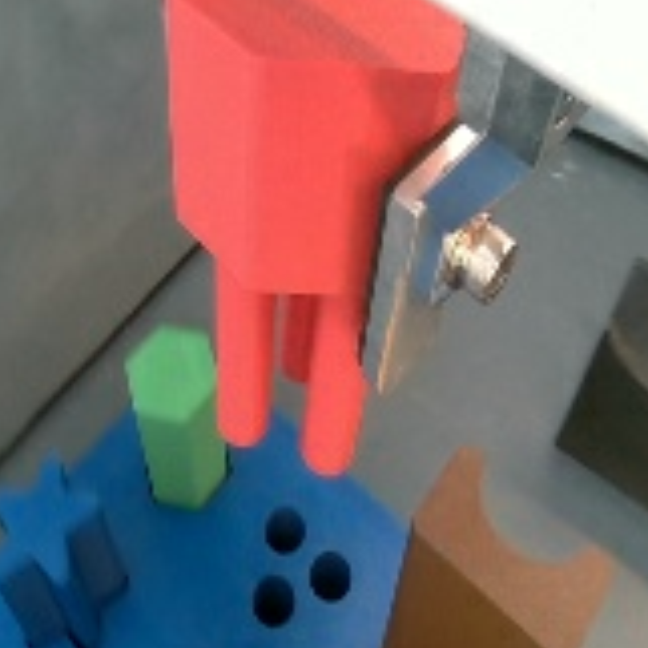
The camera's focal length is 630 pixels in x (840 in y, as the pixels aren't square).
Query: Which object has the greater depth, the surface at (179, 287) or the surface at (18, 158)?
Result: surface at (179, 287)
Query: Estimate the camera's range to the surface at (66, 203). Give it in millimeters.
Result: 382
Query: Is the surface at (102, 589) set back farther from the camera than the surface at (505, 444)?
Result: no
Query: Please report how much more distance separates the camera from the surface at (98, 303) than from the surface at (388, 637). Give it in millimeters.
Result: 175
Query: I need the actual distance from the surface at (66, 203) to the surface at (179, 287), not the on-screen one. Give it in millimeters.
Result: 85
